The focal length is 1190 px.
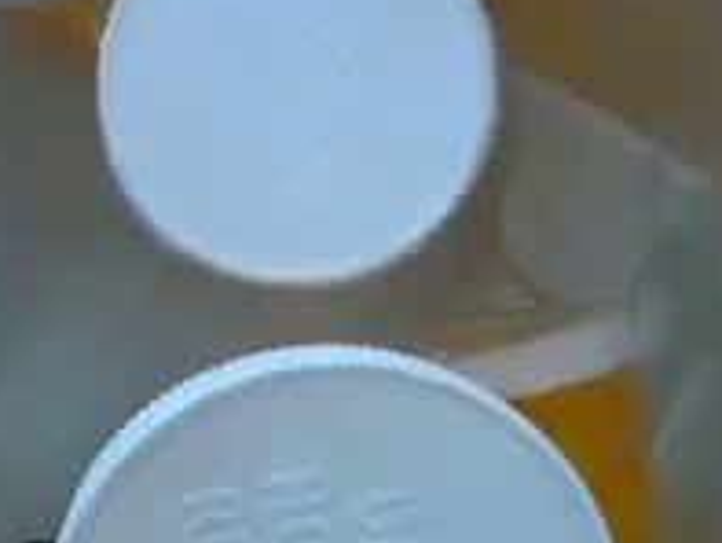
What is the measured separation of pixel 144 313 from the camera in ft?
0.69

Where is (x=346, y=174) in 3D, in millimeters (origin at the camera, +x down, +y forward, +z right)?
(-12, 148, -2)

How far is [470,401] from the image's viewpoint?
8.7 centimetres

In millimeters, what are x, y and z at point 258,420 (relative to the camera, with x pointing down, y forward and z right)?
(11, 85, -8)

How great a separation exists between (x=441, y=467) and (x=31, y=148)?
0.14m

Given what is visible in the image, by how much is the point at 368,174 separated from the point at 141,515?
7.3cm

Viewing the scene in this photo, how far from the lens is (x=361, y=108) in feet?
0.49

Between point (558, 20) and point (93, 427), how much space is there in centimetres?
10.8

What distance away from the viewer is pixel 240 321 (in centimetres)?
21.0

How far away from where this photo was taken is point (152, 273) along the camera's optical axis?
0.687 ft

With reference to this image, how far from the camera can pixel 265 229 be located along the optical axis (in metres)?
0.15

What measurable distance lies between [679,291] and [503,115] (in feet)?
0.14

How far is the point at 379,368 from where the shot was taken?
0.09 m

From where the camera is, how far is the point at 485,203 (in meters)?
0.21

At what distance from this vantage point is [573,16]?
0.710 ft

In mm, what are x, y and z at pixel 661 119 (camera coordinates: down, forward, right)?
(-26, 218, 51)
